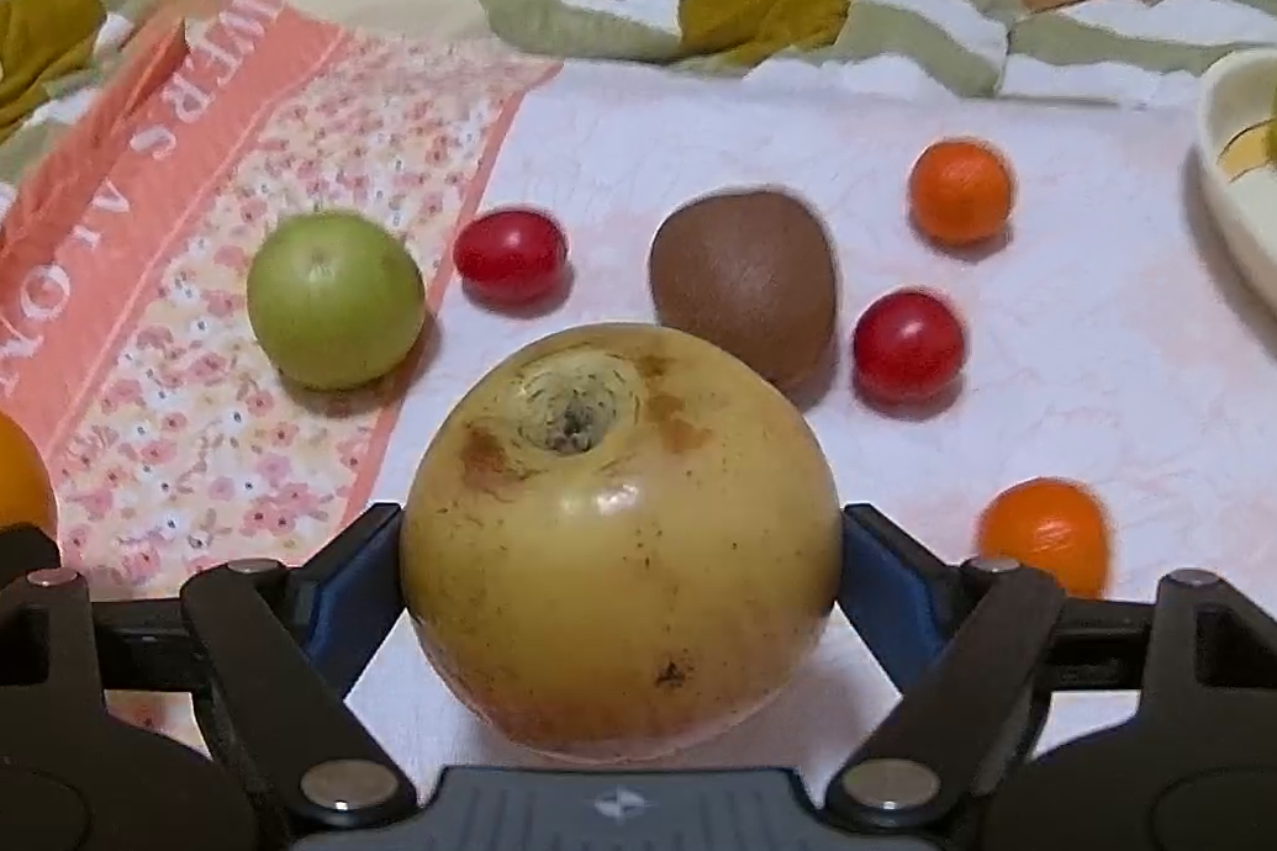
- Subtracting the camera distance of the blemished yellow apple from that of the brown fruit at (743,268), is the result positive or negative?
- positive
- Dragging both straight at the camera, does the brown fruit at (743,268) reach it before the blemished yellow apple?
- no
